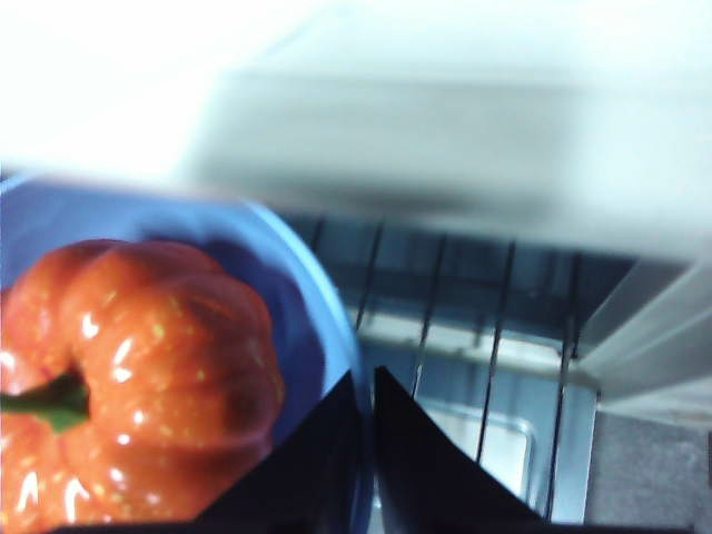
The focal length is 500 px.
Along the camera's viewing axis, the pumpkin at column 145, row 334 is 3.9 inches out.
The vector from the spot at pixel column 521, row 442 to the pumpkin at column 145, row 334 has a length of 5.3 inches.
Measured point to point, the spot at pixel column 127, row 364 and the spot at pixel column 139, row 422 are 0.4 inches apart.
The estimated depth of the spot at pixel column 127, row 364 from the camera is 3.8 inches.
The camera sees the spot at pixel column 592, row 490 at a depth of 8.1 inches.
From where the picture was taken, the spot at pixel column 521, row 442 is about 7.0 inches away.
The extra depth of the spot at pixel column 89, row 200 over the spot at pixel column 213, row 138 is 1.6 inches.
